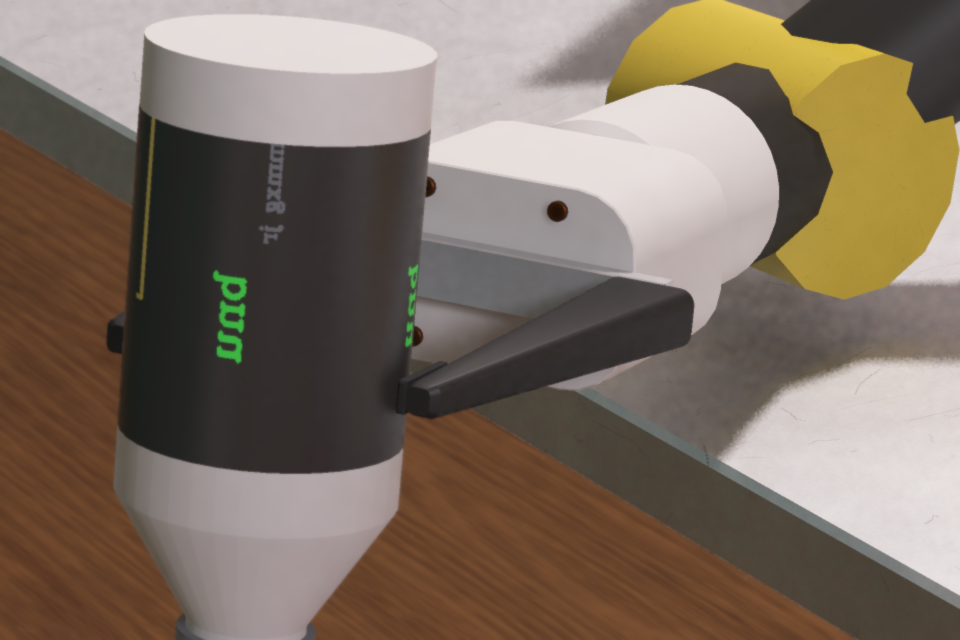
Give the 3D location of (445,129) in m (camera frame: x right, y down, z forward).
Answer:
(-0.011, -0.061, 1.302)

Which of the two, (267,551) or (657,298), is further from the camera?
(657,298)

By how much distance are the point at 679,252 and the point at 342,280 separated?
0.160m

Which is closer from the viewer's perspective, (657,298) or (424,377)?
(424,377)

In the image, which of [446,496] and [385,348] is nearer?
[385,348]

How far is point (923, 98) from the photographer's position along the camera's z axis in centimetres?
110.7

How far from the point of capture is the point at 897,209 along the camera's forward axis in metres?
1.114

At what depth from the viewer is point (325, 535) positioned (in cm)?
83.8

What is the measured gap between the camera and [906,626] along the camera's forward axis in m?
0.979

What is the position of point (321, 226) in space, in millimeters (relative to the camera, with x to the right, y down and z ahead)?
(-32, -19, 819)

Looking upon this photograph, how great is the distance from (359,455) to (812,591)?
0.209m

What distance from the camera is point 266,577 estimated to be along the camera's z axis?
2.766 feet

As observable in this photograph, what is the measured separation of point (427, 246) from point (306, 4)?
49.8cm

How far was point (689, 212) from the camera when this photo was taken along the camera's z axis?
971 millimetres

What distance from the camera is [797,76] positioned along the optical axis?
1092 millimetres

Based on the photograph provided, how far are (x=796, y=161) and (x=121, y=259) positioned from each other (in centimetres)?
223.2

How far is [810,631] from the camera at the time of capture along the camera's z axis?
256.6cm

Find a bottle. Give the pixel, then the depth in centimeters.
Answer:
(269, 309), 82.1 centimeters
